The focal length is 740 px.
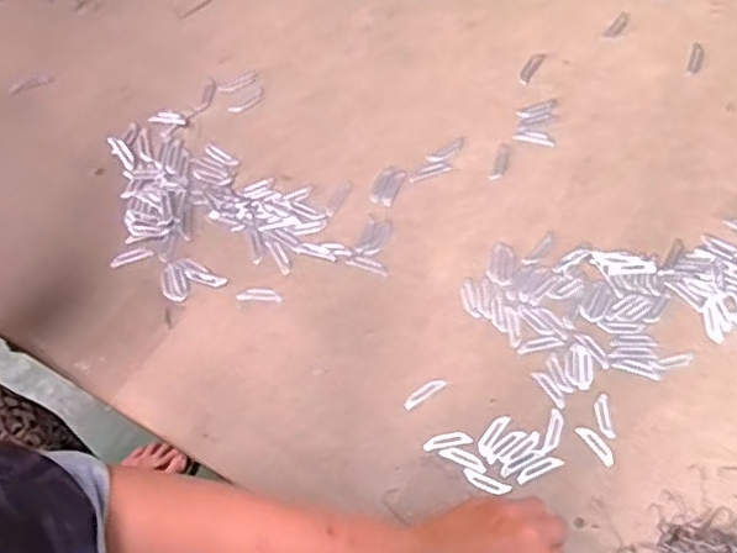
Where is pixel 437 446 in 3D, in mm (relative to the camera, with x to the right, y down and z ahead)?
(53, 128, 541)

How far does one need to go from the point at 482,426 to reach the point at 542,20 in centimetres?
39.5

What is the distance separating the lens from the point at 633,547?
49.4 centimetres

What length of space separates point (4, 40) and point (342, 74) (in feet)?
1.074

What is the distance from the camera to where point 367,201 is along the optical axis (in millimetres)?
648

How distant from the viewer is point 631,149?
649mm

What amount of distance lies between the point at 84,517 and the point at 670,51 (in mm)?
622

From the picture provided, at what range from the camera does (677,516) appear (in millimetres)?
501

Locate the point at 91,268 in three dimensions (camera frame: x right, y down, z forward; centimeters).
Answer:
(-23.0, -0.2, 64.9)

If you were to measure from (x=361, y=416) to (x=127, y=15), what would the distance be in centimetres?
46.5

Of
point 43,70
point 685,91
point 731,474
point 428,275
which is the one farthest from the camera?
point 43,70

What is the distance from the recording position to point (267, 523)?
395 millimetres

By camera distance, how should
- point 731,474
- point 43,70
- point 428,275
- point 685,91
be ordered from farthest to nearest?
point 43,70 > point 685,91 > point 428,275 > point 731,474

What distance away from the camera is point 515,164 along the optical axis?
652mm

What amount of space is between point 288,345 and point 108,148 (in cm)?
25.4

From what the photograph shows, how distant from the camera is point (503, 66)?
0.701m

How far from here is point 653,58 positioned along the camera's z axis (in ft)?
2.267

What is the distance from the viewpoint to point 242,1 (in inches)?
30.19

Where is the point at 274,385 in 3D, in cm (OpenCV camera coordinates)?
(-7.2, 8.7, 57.9)

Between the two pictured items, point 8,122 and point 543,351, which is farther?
point 8,122

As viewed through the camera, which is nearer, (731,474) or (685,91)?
(731,474)

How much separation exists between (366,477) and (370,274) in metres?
0.168

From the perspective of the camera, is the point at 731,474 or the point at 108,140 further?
the point at 108,140
